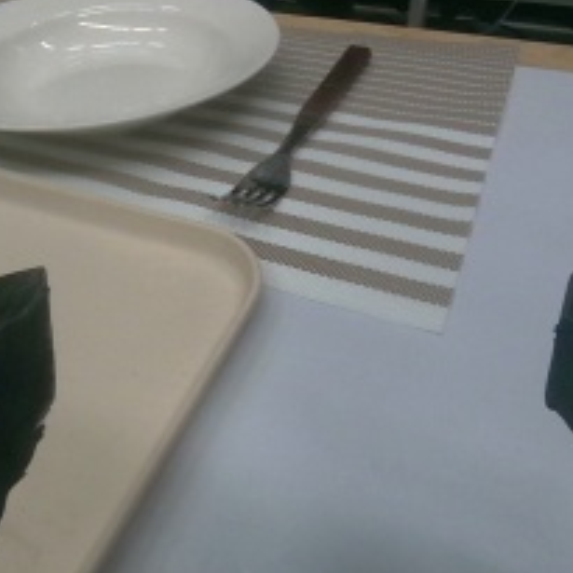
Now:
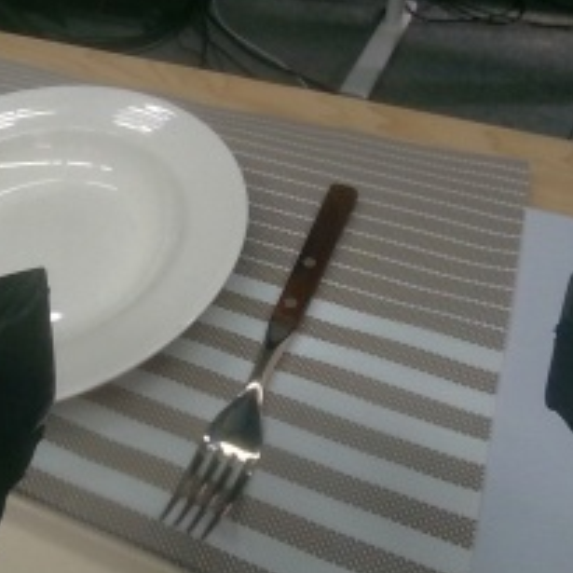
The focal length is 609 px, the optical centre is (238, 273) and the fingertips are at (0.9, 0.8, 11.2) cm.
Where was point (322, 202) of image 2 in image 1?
[341, 56]
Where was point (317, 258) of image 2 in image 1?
[336, 84]
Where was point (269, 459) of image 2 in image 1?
[295, 193]
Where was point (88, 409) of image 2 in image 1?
[143, 167]
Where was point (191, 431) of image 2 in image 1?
[230, 179]
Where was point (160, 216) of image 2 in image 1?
[206, 57]
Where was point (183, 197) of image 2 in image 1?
[226, 39]
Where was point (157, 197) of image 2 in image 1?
[205, 46]
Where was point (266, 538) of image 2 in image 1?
[293, 233]
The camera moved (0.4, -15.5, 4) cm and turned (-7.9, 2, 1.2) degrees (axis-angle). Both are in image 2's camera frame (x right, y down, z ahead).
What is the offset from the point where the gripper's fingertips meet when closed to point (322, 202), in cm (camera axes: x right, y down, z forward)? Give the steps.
Same point in image 1: (341, 56)
Lens distortion: small
Corrected for the turn = (341, 56) rotated by (7.9, -2, -1.2) degrees = (319, -45)
Disparity in y = -45 - 202 = -247 px
Pixels from centre = -45 - 273 = -318 px
Depth = (focal length * move down - pixels from centre * move ahead) / disparity = (609 * (-15.5) - (-318) * 4) / (-247) = (-9439.5 - (-1272)) / (-247) = -8167.5 / (-247) = 33.1 cm
Right of the camera = (x - centre x) * depth / focal length = (322 - 238) * 33.1 / 609 = 4.6 cm
Down from the camera = (y - centre y) * depth / focal length = (202 - 273) * 33.1 / 609 = -3.9 cm
Offset = (right, down, depth) - fingertips = (4.6, -3.9, 33.1) - (0.9, 0.8, 11.2) = (3.7, -4.7, 21.9) cm
Between the fingers? no
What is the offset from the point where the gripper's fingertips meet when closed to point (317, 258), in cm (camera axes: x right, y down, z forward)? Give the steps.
Same point in image 1: (336, 84)
Lens distortion: small
Corrected for the turn = (336, 84) rotated by (7.9, -2, -1.2) degrees = (314, -14)
Disparity in y = -14 - 258 = -272 px
Pixels from centre = -14 - 273 = -287 px
Depth = (focal length * move down - pixels from centre * move ahead) / disparity = (609 * (-15.5) - (-287) * 4) / (-272) = (-9439.5 - (-1148)) / (-272) = -8291.5 / (-272) = 30.5 cm
Right of the camera = (x - centre x) * depth / focal length = (317 - 238) * 30.5 / 609 = 4.0 cm
Down from the camera = (y - centre y) * depth / focal length = (258 - 273) * 30.5 / 609 = -0.8 cm
Offset = (right, down, depth) - fingertips = (4.0, -0.8, 30.5) - (0.9, 0.8, 11.2) = (3.1, -1.6, 19.3) cm
Between the fingers? no
